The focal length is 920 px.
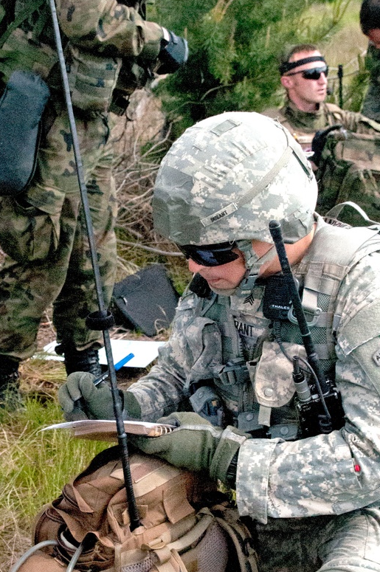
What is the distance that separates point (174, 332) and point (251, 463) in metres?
0.62

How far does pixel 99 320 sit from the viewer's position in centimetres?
222

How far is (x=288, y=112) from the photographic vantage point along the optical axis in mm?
5559

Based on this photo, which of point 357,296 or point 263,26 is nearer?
point 357,296

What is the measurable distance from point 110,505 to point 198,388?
1.92 ft

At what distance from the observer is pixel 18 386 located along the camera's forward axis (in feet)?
13.3

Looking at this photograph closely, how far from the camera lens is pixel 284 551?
8.17 feet

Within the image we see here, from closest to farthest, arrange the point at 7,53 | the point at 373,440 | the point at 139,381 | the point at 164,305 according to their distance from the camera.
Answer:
the point at 373,440 < the point at 139,381 < the point at 7,53 < the point at 164,305

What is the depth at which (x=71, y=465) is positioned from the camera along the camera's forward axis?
3.33 meters

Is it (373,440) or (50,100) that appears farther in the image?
(50,100)

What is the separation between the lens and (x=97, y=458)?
2.25m

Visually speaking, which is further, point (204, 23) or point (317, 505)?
point (204, 23)

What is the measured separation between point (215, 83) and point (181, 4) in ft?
1.77

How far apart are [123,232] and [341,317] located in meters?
3.86

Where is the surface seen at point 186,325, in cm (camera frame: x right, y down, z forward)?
(-1, 11, 264)

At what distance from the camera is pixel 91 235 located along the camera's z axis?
7.57 feet

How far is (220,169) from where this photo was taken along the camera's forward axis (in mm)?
2181

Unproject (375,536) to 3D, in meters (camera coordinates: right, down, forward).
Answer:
(0.44, 0.60, 2.18)

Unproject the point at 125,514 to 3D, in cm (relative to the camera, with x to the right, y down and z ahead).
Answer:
(-15, 53, 212)

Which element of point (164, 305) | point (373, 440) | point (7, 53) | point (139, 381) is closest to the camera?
point (373, 440)

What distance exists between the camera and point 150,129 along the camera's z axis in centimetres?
640

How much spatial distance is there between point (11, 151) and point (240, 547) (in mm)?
1820

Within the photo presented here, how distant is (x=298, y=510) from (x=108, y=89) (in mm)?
2093
